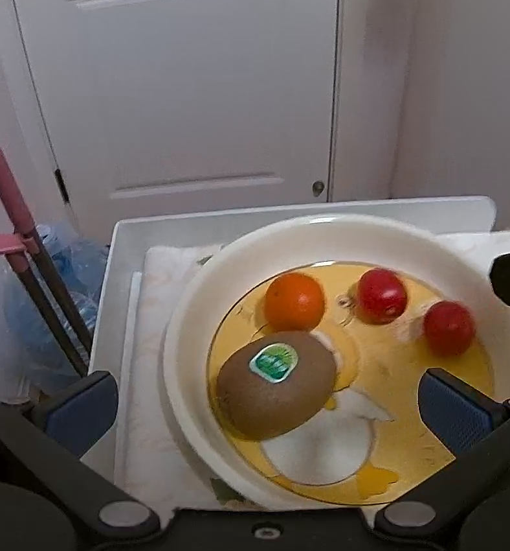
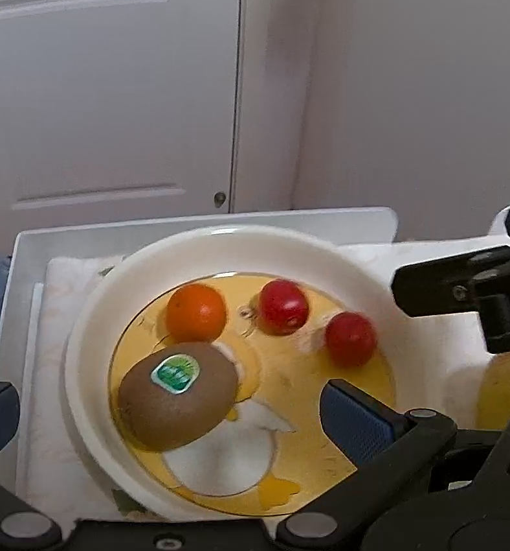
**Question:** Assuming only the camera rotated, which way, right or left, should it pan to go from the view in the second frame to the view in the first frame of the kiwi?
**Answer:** left

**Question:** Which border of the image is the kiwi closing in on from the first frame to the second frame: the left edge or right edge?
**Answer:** left edge

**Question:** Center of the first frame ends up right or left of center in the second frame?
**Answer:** left

